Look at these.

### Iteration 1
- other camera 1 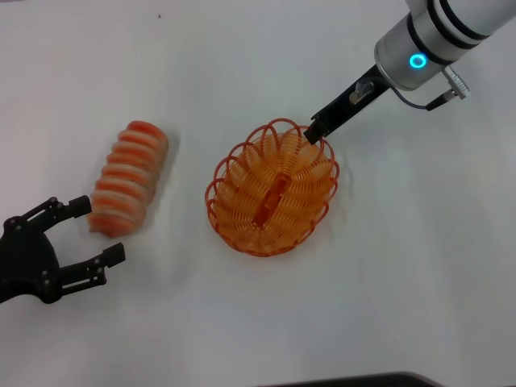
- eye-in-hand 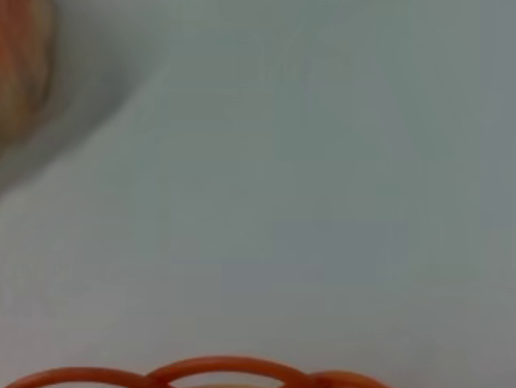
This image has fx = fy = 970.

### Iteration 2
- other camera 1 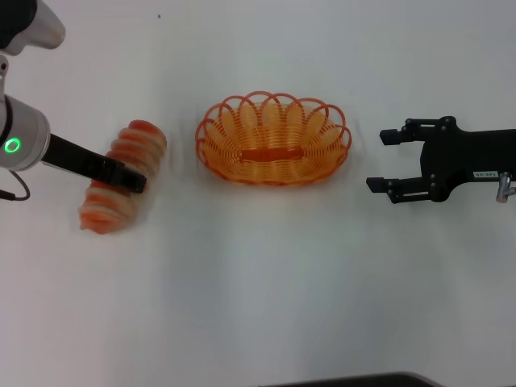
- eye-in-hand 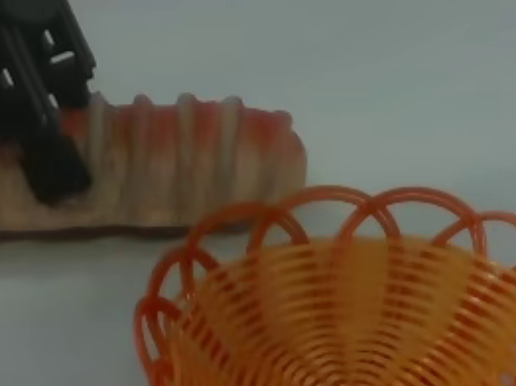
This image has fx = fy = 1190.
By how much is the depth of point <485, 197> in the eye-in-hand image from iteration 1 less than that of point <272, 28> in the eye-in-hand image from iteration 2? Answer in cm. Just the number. 36.2
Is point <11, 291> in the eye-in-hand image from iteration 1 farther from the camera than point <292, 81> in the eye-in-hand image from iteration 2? no
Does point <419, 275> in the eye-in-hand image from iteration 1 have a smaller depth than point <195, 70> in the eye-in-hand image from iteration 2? yes
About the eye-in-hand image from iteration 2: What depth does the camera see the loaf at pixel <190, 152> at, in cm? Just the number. 40.2
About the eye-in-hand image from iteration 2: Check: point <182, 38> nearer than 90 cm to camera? yes
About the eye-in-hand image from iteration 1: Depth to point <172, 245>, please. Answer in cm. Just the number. 25.8
